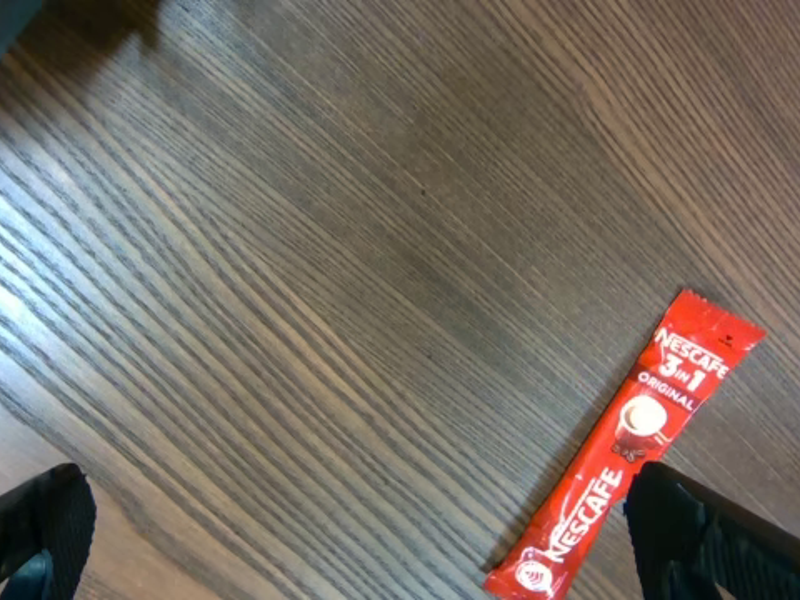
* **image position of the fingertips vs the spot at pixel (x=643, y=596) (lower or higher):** higher
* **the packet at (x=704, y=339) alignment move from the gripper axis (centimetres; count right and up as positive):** (14, -4)
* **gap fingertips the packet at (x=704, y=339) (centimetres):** 18
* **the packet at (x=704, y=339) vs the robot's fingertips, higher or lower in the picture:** higher
